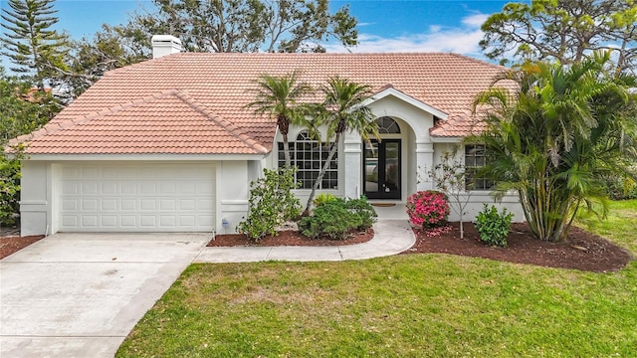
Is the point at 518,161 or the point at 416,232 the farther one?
the point at 416,232

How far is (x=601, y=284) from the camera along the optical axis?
7496mm

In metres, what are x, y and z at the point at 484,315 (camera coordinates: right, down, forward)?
(2.61, 2.15, 6.17)

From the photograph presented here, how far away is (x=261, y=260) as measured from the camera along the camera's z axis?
8.91 metres

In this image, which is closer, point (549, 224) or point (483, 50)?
point (549, 224)

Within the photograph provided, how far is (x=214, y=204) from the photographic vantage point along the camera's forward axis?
1154 centimetres

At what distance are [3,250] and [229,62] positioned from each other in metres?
11.5

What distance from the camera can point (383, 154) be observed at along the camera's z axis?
626 inches

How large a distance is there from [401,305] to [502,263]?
3427 millimetres

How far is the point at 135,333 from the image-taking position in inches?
221

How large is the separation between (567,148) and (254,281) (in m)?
7.30

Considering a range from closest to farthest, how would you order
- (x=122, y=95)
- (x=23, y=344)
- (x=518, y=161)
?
(x=23, y=344), (x=518, y=161), (x=122, y=95)

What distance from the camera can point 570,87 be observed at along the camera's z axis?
9.24 meters

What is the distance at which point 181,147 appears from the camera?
36.6ft

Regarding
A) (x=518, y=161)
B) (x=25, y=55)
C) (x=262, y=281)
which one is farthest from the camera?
(x=25, y=55)

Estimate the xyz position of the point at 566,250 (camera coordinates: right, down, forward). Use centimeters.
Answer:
(601, 172, 949)

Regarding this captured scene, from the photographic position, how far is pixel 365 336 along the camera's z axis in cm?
551

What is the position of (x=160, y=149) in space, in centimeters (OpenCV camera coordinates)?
(-446, -83, 1108)

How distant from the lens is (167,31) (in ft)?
98.2

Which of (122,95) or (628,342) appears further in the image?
(122,95)

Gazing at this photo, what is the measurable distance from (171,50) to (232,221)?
473 inches

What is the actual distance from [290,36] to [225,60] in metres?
14.9

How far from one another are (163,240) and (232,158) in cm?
291
